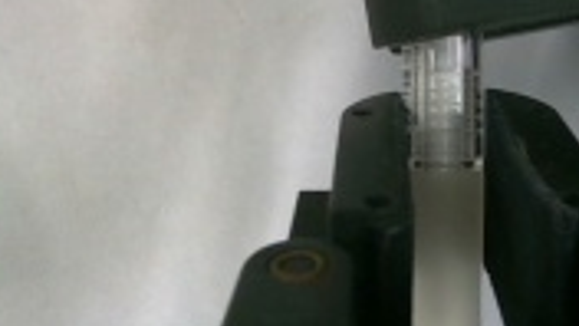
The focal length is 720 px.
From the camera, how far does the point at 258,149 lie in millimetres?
154

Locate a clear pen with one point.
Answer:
(445, 251)

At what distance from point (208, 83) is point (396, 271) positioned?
8.9 cm

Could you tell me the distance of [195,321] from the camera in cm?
15.9

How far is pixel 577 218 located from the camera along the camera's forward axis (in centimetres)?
6.7

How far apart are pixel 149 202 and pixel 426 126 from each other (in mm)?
82

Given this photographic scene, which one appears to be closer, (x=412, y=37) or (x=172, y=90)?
(x=412, y=37)

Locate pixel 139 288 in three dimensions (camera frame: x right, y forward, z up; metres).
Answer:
(-0.030, 0.156, -0.026)

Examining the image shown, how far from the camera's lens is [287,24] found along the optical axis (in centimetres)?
15.1

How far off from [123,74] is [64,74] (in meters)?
0.011

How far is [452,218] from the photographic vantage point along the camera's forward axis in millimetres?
89

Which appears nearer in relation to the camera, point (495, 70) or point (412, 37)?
point (412, 37)

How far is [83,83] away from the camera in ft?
0.488

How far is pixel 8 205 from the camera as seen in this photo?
151mm

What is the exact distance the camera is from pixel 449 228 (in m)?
0.089

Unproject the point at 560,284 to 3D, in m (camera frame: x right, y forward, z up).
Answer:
(0.027, 0.069, -0.012)
